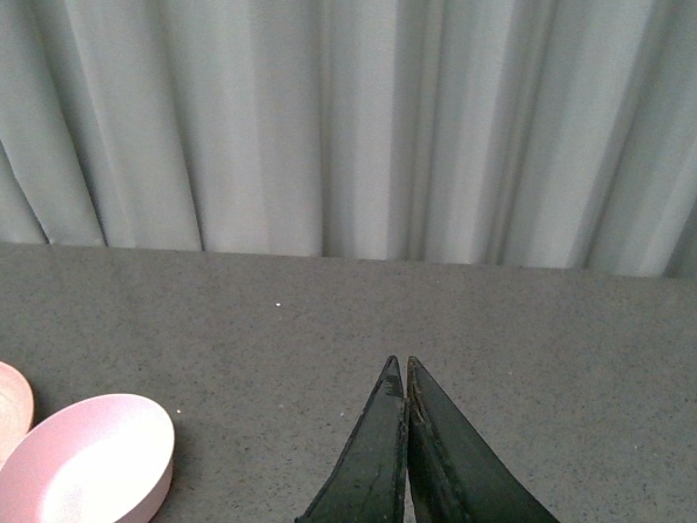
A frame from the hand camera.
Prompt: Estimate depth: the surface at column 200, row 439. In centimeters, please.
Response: 41.3

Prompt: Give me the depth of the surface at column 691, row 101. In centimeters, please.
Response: 54.4

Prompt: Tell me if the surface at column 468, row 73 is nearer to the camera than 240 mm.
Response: no

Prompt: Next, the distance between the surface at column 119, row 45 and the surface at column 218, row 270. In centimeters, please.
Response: 29.4

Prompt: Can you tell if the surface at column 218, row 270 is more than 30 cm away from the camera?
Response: yes

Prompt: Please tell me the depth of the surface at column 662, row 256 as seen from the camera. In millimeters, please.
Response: 650

